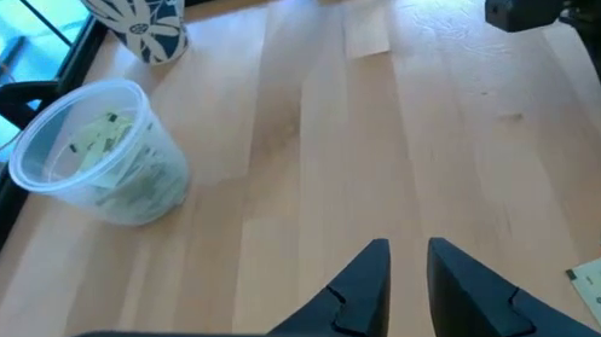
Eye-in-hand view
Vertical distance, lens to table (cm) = 25.3
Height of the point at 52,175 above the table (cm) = 6.8
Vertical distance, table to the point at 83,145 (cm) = 6.6
